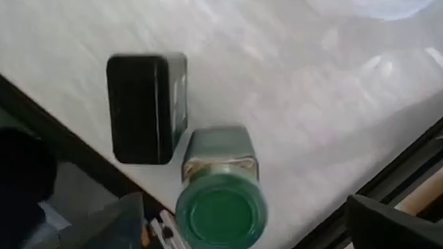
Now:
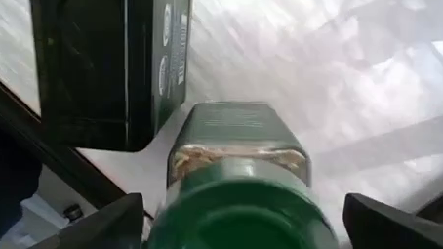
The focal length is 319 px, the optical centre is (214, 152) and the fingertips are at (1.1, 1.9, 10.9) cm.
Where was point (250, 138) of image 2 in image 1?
[225, 152]
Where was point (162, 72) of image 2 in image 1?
[174, 119]
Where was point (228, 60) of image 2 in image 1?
[213, 96]
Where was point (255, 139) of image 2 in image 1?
[228, 152]
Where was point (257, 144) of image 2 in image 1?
[229, 155]
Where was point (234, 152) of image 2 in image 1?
[216, 161]
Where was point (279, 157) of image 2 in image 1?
[241, 162]
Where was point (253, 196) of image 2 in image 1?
[225, 181]
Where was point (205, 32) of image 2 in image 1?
[196, 80]
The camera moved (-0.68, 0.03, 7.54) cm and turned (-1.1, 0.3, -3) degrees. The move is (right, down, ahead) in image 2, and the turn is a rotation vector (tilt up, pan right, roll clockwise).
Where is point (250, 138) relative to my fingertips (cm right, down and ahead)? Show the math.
Same point in image 1: (225, 152)
Lens distortion: small
Without the rotation = (225, 152) rotated by (1.1, -0.3, 3) degrees = (223, 146)
Shift in x = 223 - 250 = -27 px
Pixels from centre = 223 - 214 = 9 px
Depth = (focal length · move right - pixels from centre · move ahead) / shift = (319 · (-0.68) - 9 · 7.54) / (-27) = (-216.92 - 67.86) / (-27) = -284.78 / (-27) = 10.5 cm
Right of the camera = (x - centre x) · depth / focal length = (250 - 214) · 10.5 / 319 = 1.2 cm
Down from the camera = (y - centre y) · depth / focal length = (138 - 152) · 10.5 / 319 = -0.5 cm
Offset = (right, down, depth) - fingertips = (1.2, -0.5, 10.5) - (1.1, 1.9, 10.9) = (0.1, -2.4, -0.4) cm
Is that point where the fingertips would close? no
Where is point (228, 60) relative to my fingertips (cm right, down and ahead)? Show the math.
Same point in image 1: (213, 96)
Lens distortion: small
Without the rotation = (213, 96) rotated by (1.1, -0.3, 3) degrees = (214, 90)
Shift in y = 90 - 60 = 30 px
Pixels from centre = 90 - 152 = -62 px
Depth = (focal length · move down - pixels from centre · move ahead) / shift = (319 · 0.03 - (-62) · 7.54) / 30 = (9.57 - (-467.48)) / 30 = 477.05 / 30 = 15.9 cm
Right of the camera = (x - centre x) · depth / focal length = (228 - 214) · 15.9 / 319 = 0.7 cm
Down from the camera = (y - centre y) · depth / focal length = (60 - 152) · 15.9 / 319 = -4.6 cm
Offset = (right, down, depth) - fingertips = (0.7, -4.6, 15.9) - (1.1, 1.9, 10.9) = (-0.4, -6.5, 5.0) cm
Is that point where the fingertips would close? no
